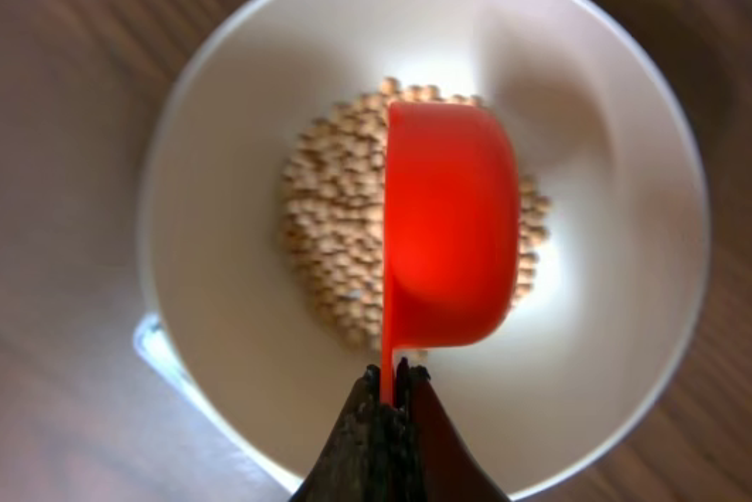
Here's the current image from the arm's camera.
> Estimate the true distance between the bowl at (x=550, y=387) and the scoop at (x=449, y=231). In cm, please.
10 cm
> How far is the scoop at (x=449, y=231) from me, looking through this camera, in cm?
9 cm
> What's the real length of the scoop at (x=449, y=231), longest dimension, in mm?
53 mm
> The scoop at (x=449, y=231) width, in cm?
3 cm
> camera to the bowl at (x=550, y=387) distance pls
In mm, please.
160 mm
